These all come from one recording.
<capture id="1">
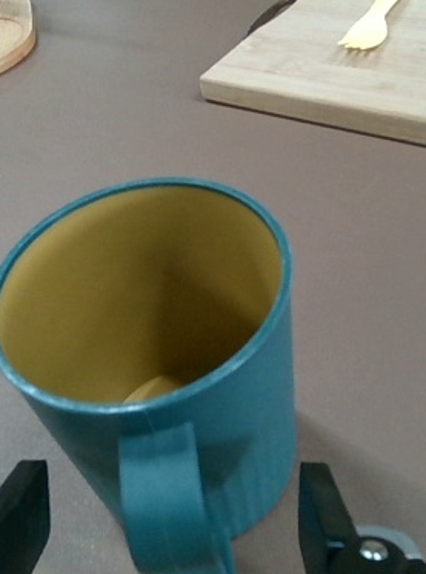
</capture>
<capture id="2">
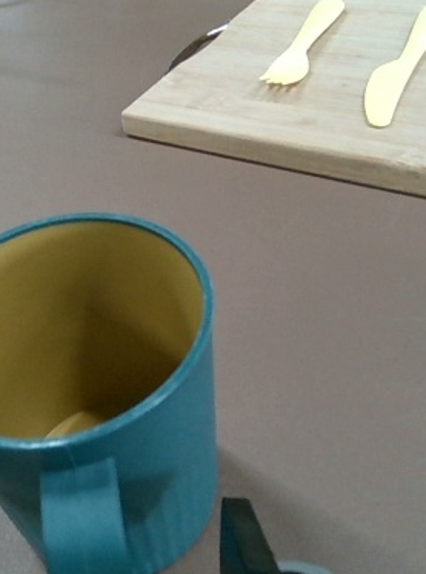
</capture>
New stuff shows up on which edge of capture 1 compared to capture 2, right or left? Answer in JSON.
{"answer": "left"}

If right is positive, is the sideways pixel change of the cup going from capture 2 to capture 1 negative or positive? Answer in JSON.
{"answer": "positive"}

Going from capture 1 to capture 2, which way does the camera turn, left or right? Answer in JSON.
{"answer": "right"}

